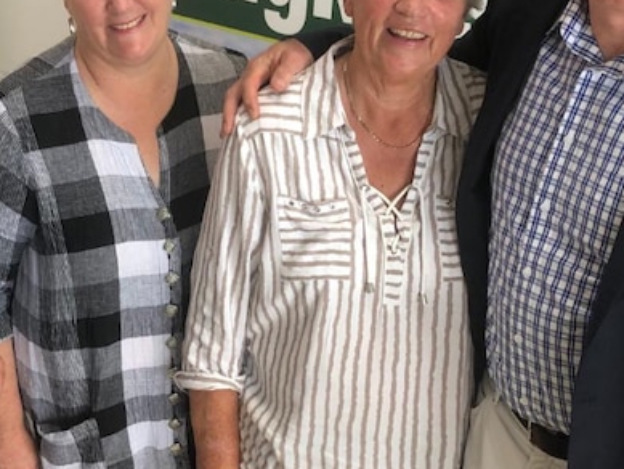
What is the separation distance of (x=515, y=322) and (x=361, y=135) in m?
0.36

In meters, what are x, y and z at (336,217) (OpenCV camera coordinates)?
(0.04, -0.03, 1.33)

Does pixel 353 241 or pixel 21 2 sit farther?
pixel 21 2

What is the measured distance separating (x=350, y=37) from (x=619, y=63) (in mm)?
462

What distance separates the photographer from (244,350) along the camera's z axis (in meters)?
1.50

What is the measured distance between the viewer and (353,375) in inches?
54.0

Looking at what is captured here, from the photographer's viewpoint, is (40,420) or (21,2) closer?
(40,420)

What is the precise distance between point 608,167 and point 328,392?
1.77ft

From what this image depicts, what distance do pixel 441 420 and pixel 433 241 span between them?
29 cm

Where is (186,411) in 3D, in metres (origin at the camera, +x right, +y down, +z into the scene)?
(-0.23, 0.32, 1.64)

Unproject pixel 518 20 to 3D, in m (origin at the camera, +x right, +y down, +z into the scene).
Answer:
(0.33, -0.34, 1.40)

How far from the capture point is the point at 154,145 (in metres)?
1.50

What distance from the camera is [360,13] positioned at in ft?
4.33

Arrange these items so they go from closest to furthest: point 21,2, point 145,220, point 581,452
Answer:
point 581,452, point 145,220, point 21,2

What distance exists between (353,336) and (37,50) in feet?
6.65

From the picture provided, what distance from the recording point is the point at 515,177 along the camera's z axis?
1.29 metres

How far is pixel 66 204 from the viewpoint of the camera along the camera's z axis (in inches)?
57.0

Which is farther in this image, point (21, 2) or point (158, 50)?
point (21, 2)

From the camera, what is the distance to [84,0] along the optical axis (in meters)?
1.40

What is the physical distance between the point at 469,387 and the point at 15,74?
90cm

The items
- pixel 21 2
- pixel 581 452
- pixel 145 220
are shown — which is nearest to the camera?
pixel 581 452

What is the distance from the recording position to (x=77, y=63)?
1.48 metres

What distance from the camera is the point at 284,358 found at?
4.67 feet
